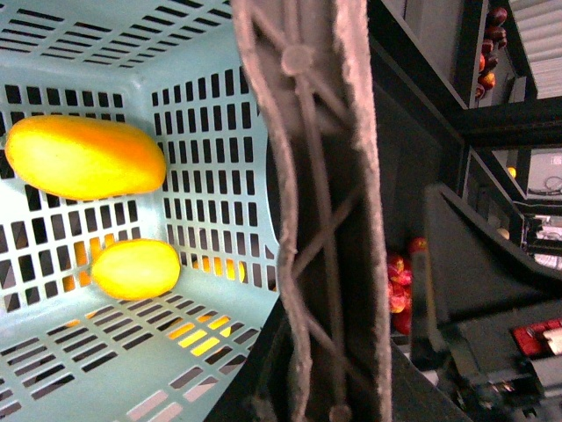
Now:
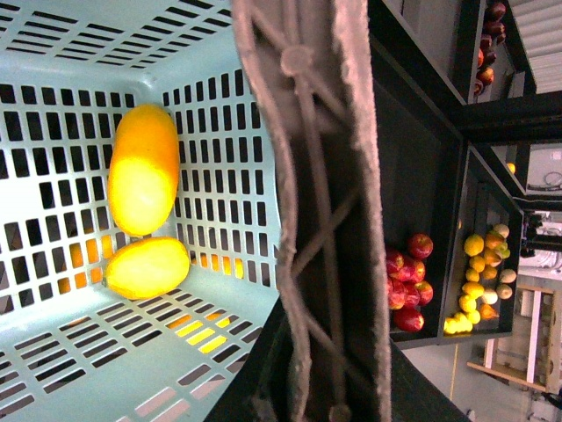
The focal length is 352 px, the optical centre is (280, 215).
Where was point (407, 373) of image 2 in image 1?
on the gripper
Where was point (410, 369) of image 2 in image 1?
on the gripper
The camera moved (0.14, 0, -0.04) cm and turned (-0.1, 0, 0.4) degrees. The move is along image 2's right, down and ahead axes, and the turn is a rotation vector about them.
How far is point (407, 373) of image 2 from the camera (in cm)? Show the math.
In image 1: it moves with the camera, so can't triangulate
Depth by eye ≈ 7.4 cm
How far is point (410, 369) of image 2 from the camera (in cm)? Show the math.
In image 1: it moves with the camera, so can't triangulate
Depth by eye ≈ 7.5 cm
